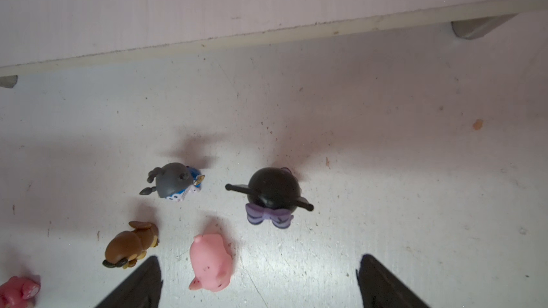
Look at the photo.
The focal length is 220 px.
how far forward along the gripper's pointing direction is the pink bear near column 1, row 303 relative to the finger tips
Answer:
2.7 in
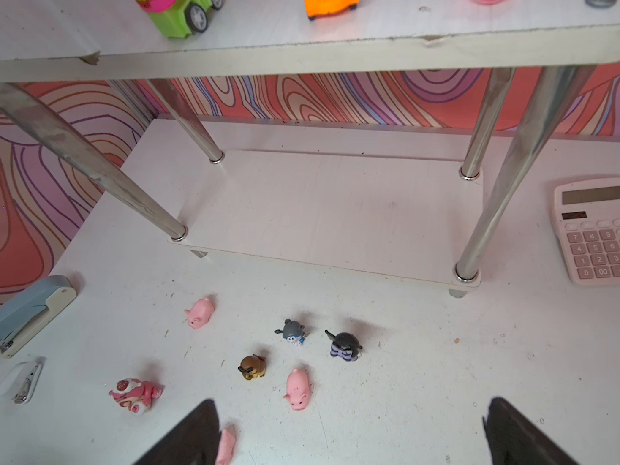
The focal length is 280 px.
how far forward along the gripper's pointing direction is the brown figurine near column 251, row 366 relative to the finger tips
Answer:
9.0 in
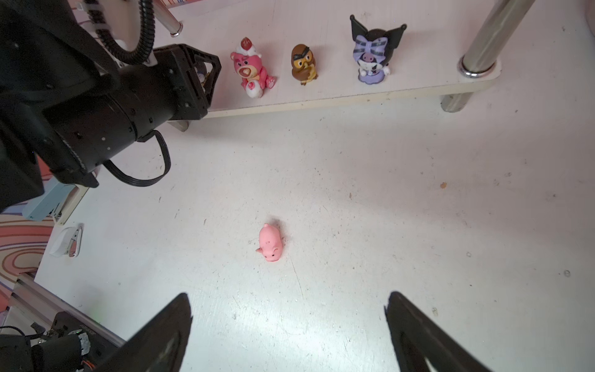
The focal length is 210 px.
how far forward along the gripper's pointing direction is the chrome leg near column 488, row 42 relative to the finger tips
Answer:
6.3 in
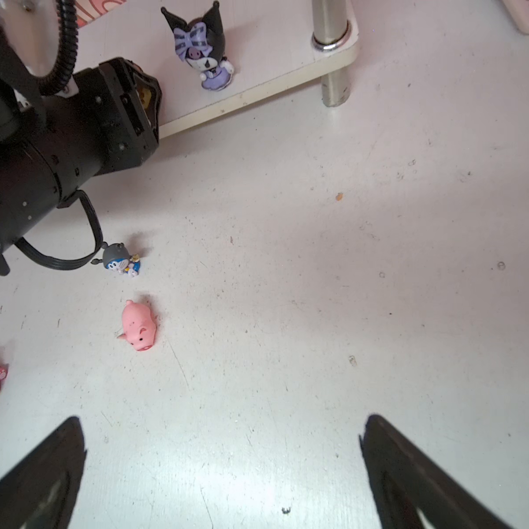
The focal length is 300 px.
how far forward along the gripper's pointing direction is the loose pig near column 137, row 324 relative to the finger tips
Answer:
7.3 in
